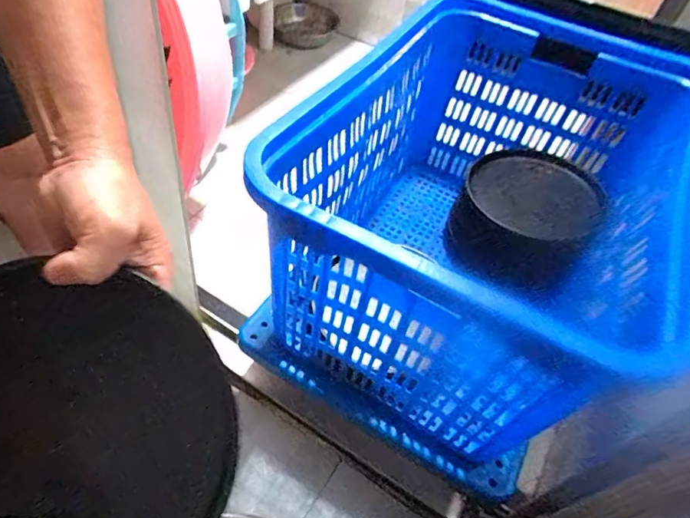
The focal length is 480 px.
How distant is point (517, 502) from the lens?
787mm

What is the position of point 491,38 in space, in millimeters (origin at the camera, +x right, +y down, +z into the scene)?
(250, -381, 883)

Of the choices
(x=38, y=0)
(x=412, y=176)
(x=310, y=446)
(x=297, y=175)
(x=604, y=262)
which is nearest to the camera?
(x=38, y=0)

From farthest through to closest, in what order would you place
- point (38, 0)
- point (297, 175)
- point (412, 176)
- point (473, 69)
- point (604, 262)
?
point (412, 176) → point (473, 69) → point (604, 262) → point (297, 175) → point (38, 0)

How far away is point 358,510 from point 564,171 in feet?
2.302

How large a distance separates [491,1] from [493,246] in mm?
413

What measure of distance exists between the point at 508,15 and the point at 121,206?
2.568 ft

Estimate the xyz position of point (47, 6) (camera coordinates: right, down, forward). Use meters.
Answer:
(-0.194, -0.164, 0.299)

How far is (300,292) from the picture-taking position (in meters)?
0.603

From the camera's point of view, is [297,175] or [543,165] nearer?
[297,175]

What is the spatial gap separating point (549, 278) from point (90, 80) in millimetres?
708

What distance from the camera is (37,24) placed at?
0.298 m

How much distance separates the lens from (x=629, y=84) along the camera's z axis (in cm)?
79.7

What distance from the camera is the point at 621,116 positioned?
0.830m

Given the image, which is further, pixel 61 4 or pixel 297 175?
pixel 297 175

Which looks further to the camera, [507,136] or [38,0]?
[507,136]

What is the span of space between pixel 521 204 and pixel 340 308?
51.4 centimetres

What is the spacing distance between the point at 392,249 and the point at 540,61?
1.943 feet

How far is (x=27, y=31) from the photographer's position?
0.297m

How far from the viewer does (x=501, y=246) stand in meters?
0.906

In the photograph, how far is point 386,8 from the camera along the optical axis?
1.537m

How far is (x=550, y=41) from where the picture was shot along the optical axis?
0.833 m

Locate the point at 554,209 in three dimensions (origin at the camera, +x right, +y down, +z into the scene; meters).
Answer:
(0.375, -0.086, 0.917)
